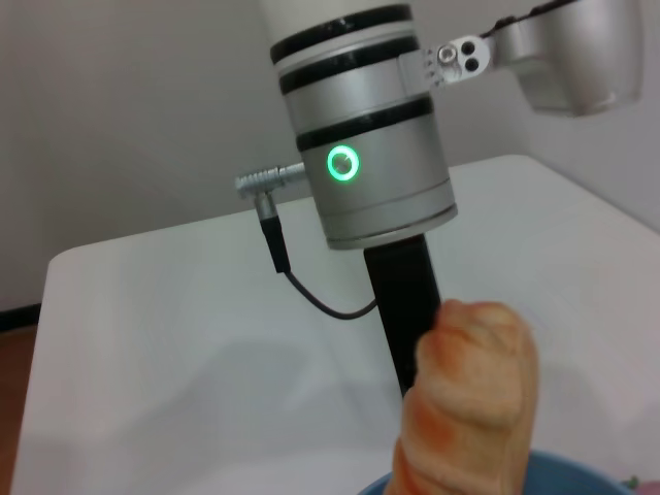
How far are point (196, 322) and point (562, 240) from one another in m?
0.358

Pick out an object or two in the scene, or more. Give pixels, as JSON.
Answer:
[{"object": "bread", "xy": [468, 413]}]

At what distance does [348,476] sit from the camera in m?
0.395

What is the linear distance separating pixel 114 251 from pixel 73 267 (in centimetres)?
4.4

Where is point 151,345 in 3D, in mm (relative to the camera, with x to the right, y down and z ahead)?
(-156, 81, 526)

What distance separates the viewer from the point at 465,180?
0.752m

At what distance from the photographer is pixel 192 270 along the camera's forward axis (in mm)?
624

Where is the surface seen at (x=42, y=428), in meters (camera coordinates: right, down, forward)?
(-0.211, 0.129, 0.453)

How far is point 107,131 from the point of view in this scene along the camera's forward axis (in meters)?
1.191

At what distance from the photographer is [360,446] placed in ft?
1.362

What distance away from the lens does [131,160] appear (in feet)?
4.017

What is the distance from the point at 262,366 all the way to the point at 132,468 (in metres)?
0.120

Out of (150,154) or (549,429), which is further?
(150,154)

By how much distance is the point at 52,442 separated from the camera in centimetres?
44.1

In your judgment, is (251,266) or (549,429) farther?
(251,266)

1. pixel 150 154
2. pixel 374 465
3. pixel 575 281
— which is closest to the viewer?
pixel 374 465

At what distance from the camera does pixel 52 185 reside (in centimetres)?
126.5

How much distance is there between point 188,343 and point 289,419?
0.129 metres
